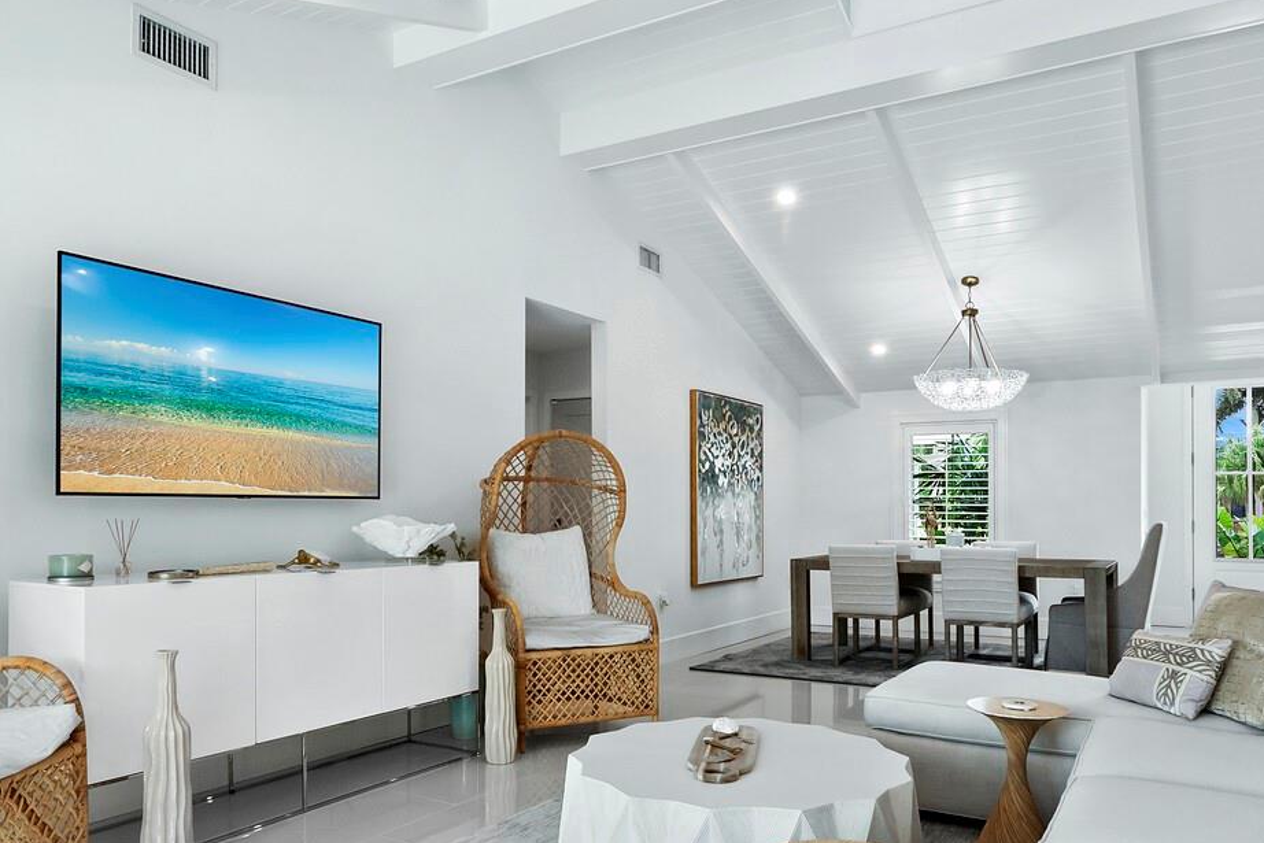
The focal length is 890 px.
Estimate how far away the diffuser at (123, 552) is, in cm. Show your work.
Endpoints: (124, 518), (124, 582)
True size ≈ 23.0 cm
Size in the image = 582 − 518 = 64 px
Depth = focal length × true size ÷ size in the image = 890 × 23.0 ÷ 64 = 319.8 cm
